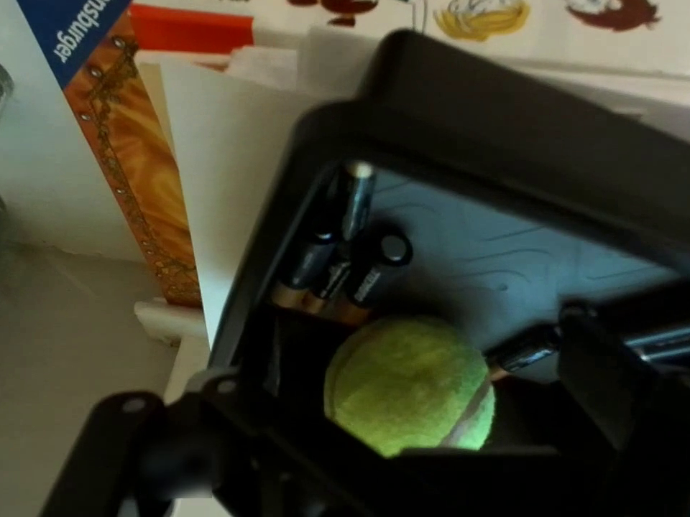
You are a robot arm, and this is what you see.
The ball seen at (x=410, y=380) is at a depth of 174 mm.
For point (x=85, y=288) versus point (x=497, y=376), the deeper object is point (x=85, y=288).
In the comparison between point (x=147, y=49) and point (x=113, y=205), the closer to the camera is point (x=147, y=49).
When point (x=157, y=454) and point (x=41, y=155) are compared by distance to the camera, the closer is point (x=157, y=454).
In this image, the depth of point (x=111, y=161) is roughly 265 mm.
